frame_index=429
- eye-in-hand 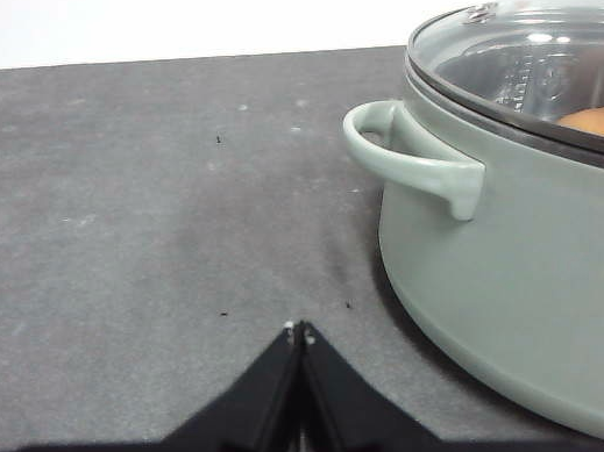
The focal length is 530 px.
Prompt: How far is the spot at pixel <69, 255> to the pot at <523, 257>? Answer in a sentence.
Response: That's roughly 286 mm.

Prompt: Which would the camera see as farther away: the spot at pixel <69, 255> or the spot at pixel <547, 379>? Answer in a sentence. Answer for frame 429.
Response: I'd go with the spot at pixel <69, 255>.

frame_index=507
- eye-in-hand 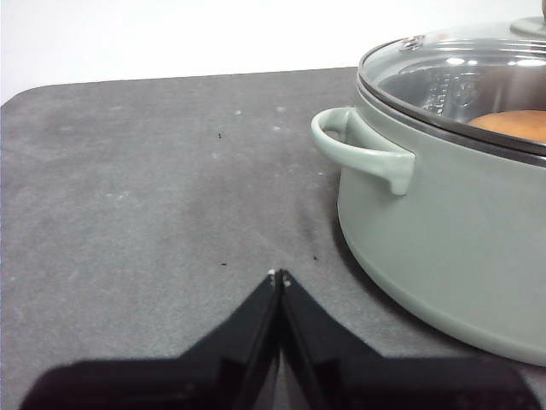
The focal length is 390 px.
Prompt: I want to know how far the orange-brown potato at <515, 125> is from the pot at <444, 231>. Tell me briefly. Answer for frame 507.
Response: About 147 mm apart.

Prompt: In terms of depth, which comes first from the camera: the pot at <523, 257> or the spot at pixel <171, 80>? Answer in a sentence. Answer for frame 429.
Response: The pot at <523, 257> is in front.

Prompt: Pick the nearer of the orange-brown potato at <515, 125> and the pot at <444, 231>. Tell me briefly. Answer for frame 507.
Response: Looks like the pot.

